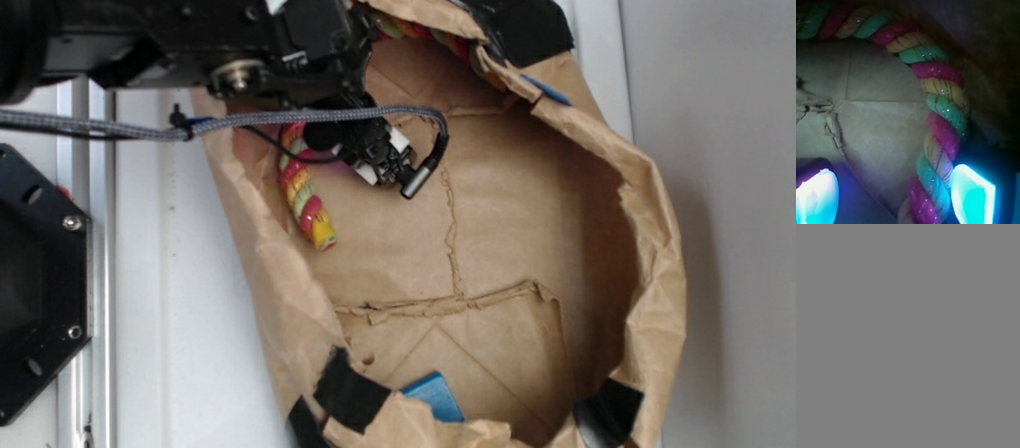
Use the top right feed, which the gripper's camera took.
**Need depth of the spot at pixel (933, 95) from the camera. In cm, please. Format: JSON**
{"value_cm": 8.0}

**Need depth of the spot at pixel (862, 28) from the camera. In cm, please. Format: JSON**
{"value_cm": 7.9}

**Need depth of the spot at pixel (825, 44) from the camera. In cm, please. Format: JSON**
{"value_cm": 8.9}

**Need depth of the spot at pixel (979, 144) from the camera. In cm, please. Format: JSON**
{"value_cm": 8.4}

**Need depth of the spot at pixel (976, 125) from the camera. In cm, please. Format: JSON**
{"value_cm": 8.6}

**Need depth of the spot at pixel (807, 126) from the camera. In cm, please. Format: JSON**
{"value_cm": 7.4}

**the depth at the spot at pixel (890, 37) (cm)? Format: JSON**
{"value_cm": 8.2}

